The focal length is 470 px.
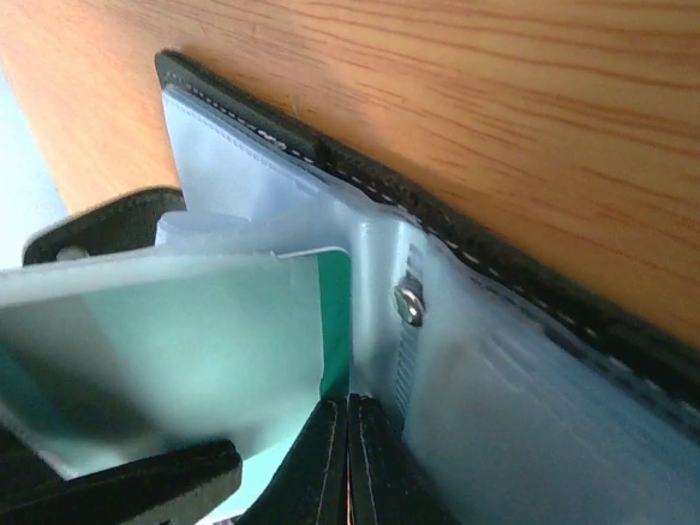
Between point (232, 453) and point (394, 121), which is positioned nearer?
point (394, 121)

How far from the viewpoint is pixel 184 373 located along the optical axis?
76 mm

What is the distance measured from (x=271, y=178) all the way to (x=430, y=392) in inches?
1.59

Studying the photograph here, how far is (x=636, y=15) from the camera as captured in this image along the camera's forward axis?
3.4cm

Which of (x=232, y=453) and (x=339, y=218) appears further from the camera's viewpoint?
(x=232, y=453)

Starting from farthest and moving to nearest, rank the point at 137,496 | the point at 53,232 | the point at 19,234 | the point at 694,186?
1. the point at 19,234
2. the point at 53,232
3. the point at 137,496
4. the point at 694,186

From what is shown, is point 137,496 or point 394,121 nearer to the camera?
point 394,121

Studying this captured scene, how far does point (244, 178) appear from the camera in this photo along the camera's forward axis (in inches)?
3.25

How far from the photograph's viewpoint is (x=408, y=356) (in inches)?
2.78

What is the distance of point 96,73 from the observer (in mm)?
160

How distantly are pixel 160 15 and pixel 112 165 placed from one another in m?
0.130

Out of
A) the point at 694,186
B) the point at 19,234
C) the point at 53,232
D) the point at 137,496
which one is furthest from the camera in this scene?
the point at 19,234

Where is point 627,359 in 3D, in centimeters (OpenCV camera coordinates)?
(2.5, 0.9, 4.3)

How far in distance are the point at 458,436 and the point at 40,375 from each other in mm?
60

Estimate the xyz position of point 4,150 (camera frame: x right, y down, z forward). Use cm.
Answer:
(-38.8, -12.5, 51.9)

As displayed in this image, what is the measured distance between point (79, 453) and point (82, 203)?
340 mm

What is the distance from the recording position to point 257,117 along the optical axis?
78mm

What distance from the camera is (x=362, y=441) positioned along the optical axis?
75 mm

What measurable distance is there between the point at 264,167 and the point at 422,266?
32 millimetres

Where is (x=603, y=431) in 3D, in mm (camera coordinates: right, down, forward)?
(24, 16, 45)

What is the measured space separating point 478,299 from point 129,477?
66mm

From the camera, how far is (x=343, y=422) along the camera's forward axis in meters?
0.081

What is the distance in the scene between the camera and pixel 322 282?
0.241 feet
